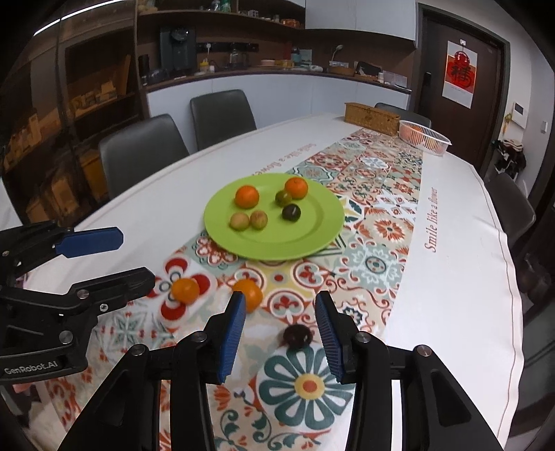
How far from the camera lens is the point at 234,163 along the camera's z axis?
19.65 inches

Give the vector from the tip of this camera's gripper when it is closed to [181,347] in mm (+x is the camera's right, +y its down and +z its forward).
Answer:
(-38, 4, -63)

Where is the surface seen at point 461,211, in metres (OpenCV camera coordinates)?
(0.446, -0.067, 0.384)

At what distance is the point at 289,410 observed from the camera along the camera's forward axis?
149mm

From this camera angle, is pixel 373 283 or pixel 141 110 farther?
pixel 141 110

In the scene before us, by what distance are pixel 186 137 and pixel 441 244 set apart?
3.768ft

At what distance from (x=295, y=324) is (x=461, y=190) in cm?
64.9

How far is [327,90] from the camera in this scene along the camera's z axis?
5.279ft

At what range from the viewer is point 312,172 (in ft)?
1.528

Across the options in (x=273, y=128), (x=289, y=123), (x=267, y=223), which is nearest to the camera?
(x=267, y=223)

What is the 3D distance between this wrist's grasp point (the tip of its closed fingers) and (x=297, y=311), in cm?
11.0

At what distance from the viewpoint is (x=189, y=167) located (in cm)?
49.3

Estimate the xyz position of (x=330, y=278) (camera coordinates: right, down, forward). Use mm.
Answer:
(61, 50, 259)

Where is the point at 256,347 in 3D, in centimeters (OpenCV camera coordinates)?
(-2.5, 11.0, 19.7)

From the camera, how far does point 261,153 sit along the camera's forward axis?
0.546 meters

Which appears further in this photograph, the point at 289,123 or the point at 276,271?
the point at 289,123

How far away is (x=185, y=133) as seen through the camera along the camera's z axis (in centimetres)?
93.3

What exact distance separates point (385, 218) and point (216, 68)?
162.2 cm

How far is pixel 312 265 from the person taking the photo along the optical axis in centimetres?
27.5

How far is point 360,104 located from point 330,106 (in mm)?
1067

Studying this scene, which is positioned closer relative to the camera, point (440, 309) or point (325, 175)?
point (440, 309)

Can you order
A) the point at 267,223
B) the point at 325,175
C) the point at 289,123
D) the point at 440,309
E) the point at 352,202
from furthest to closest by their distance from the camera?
1. the point at 289,123
2. the point at 325,175
3. the point at 352,202
4. the point at 267,223
5. the point at 440,309

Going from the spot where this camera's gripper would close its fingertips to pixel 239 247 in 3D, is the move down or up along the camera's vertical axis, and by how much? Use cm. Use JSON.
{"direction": "up", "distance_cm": 2.6}

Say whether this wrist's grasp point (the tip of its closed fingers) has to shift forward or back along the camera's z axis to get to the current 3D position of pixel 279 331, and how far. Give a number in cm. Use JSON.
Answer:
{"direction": "forward", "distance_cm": 8.1}

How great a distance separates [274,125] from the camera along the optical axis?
0.771m

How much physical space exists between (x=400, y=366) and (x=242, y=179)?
0.388 metres

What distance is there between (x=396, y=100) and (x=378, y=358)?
1986 millimetres
